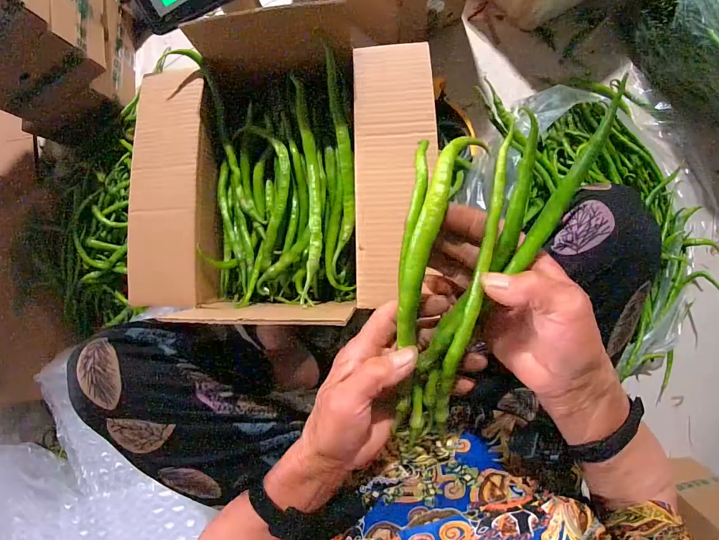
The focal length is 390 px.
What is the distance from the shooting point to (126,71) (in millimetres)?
678

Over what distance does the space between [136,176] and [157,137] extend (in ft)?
0.17

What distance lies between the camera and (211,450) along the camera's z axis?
339 mm

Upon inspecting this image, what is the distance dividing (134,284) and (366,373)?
0.984 ft

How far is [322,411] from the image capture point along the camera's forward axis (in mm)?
255

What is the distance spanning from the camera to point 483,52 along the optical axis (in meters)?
0.67

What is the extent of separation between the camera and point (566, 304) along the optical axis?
0.20 m

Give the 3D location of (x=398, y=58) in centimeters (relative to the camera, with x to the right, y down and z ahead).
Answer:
(4.4, -23.0, 38.0)

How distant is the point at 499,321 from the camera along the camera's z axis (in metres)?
0.26

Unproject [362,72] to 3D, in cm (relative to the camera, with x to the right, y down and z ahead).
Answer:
(0.5, -21.8, 39.2)

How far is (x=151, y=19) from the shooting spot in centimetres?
39.6

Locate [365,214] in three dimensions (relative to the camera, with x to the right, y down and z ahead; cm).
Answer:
(0.6, -5.5, 39.0)

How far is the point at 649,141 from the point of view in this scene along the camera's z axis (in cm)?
62.8

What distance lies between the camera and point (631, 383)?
65.7 centimetres
